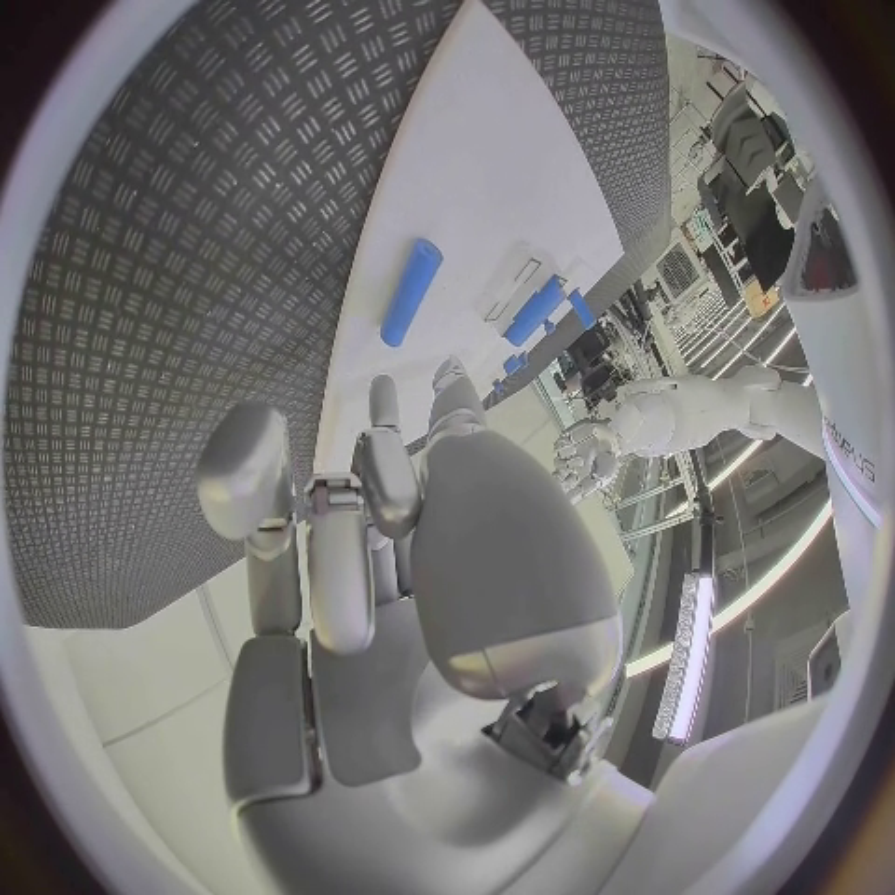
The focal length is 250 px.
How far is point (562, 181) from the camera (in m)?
0.113
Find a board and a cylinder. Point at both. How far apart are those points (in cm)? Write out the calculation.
Board: at (506, 168), depth ≈ 9.2 cm
Cylinder: at (413, 291), depth ≈ 11.0 cm
Gap in the image plane ≈ 6.8 cm
Depth gap = 11.0 − 9.2 = 1.8 cm
Total distance = √(gap in the image plane² + depth gap²) = √(6.8² + 1.8²) = 7.0 cm
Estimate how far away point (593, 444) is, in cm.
39.9
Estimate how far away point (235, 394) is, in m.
0.111
